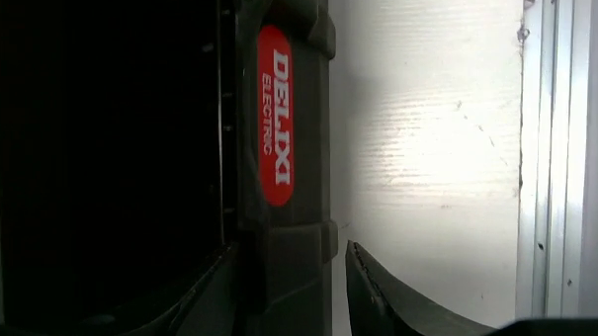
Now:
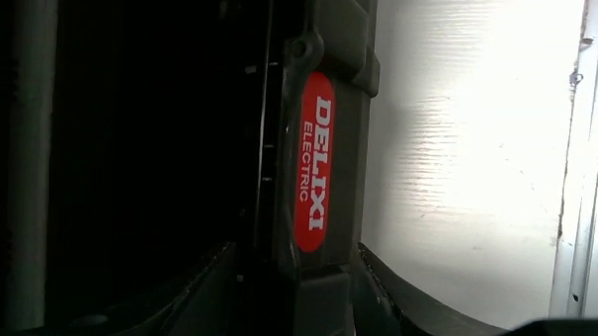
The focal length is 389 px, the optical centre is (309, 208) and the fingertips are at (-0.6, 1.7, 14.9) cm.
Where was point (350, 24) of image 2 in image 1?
out of view
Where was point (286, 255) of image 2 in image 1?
[253, 200]
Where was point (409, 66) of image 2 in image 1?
[365, 35]
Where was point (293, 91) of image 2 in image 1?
[246, 35]
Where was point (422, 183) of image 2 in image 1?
[387, 148]
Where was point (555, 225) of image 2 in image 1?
[515, 176]
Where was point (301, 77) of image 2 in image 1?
[254, 20]
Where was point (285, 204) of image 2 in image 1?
[247, 148]
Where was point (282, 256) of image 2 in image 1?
[249, 200]
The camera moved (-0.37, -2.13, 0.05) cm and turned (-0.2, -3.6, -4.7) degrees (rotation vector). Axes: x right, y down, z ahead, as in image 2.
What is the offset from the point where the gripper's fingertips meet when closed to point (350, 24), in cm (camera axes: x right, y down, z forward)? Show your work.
In image 1: out of view, so can't triangulate
Depth by eye: about 16.7 cm
Right of the camera = (x - centre x) * depth / focal length = (350 - 309) * 16.7 / 389 = 1.8 cm
Down from the camera = (y - centre y) * depth / focal length = (24 - 208) * 16.7 / 389 = -7.9 cm
Offset = (right, down, depth) - fingertips = (1.8, -7.9, 16.7) - (-0.6, 1.7, 14.9) = (2.4, -9.6, 1.8) cm
Would closing now pinch that exact spot? no
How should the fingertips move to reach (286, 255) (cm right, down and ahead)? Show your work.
In image 1: (253, 200)
Lens distortion: small
Without the rotation = (253, 200) rotated by (0.2, 3.6, 4.7) degrees = (279, 195)
Parallax in y = 195 - 255 = -60 px
Pixels from centre = 195 - 208 = -13 px
Depth = (focal length * move down - pixels from centre * move ahead) / parallax = (389 * (-2.13) - (-13) * 0.05) / (-60) = (-828.57 - (-0.65)) / (-60) = -827.92 / (-60) = 13.8 cm
Right of the camera = (x - centre x) * depth / focal length = (286 - 309) * 13.8 / 389 = -0.8 cm
Down from the camera = (y - centre y) * depth / focal length = (255 - 208) * 13.8 / 389 = 1.7 cm
Offset = (right, down, depth) - fingertips = (-0.8, 1.7, 13.8) - (-0.6, 1.7, 14.9) = (-0.2, 0.0, -1.1) cm
Would closing now pinch that exact spot? yes
